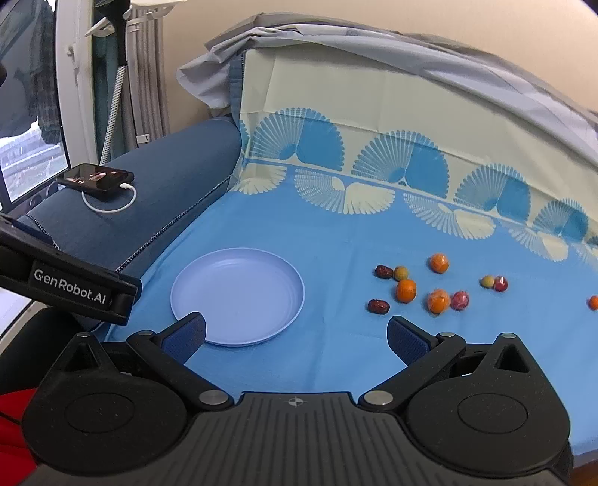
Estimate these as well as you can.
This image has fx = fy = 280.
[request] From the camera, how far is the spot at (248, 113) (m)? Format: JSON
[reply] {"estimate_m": 0.739}
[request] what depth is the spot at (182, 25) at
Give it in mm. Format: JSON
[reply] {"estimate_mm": 774}
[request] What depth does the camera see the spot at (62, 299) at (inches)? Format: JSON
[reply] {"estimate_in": 3.8}
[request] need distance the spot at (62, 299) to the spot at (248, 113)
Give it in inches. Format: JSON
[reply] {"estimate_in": 30.3}
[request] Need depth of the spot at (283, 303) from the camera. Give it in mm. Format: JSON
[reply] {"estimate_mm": 408}
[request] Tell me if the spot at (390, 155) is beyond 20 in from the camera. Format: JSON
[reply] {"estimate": true}
